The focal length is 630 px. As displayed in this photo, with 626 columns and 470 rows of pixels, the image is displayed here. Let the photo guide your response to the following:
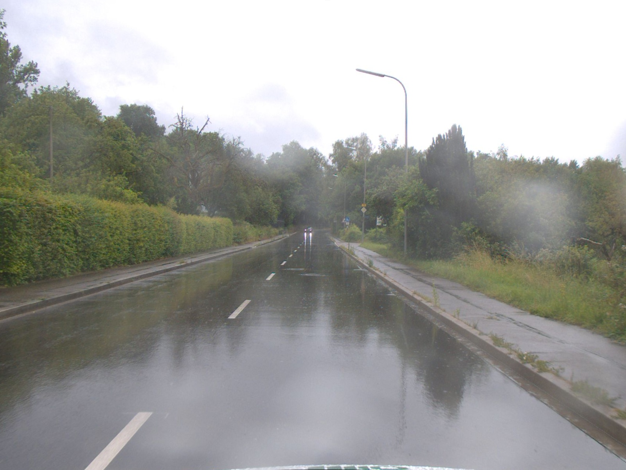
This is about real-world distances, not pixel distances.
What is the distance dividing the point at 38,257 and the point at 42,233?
0.69 m

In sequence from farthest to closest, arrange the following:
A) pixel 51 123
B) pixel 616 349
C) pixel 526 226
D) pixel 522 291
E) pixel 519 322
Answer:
pixel 51 123 > pixel 526 226 > pixel 522 291 > pixel 519 322 > pixel 616 349

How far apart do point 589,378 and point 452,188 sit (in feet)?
65.9

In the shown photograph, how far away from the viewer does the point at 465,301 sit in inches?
517

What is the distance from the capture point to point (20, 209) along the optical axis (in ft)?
49.1

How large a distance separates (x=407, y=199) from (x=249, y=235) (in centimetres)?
3947

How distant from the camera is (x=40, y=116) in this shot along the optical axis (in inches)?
2613

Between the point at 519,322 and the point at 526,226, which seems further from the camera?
the point at 526,226

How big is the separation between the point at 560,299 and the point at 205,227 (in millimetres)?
30397

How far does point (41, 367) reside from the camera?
1625 centimetres

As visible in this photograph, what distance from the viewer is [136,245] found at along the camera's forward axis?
81.2 ft

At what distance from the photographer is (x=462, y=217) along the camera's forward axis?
85.7ft

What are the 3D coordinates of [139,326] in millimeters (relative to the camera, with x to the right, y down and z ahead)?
(-6908, 3439, 25238)

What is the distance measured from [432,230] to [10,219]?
56.9 feet

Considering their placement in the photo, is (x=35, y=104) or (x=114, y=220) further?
(x=35, y=104)

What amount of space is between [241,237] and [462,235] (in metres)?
35.4

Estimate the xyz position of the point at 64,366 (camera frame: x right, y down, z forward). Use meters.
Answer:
(-6.93, 3.49, 17.79)

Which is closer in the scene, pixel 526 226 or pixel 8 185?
pixel 8 185

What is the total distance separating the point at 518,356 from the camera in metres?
7.44

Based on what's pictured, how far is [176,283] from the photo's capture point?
3129cm

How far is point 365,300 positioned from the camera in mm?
59217

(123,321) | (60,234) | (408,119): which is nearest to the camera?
(60,234)

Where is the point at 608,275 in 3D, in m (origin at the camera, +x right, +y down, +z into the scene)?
(5.11, 0.67, 10.84)
